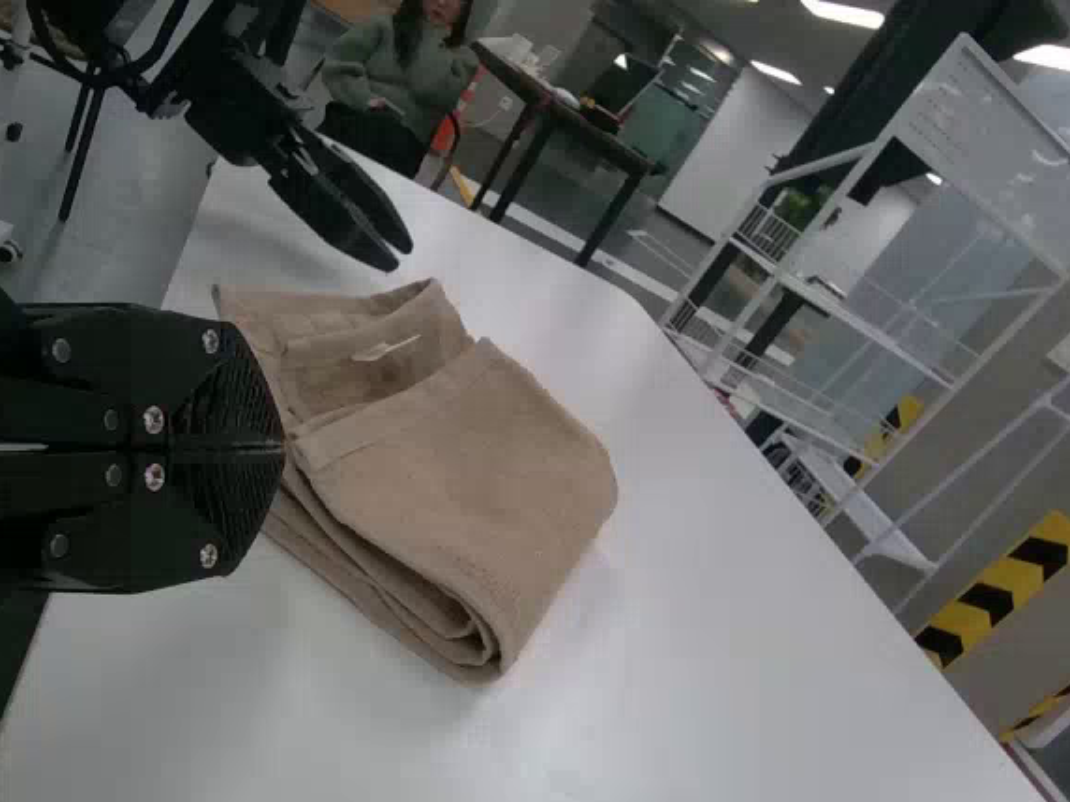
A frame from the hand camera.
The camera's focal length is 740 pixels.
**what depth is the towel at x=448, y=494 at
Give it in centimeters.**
Looks like 34.4 cm.

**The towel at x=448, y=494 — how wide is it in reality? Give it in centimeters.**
The towel at x=448, y=494: about 20.6 cm.

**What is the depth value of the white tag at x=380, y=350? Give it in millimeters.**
That's 382 mm.

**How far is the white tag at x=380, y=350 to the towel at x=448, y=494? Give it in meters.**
Estimated: 0.090 m.

